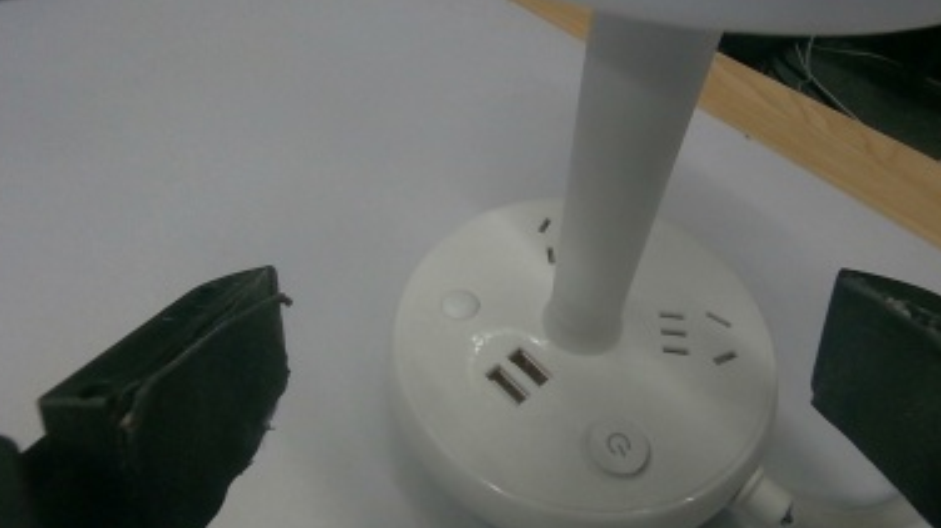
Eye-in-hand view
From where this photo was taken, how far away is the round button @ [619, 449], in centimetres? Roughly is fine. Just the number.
14
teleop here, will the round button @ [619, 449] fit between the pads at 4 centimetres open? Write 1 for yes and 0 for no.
1
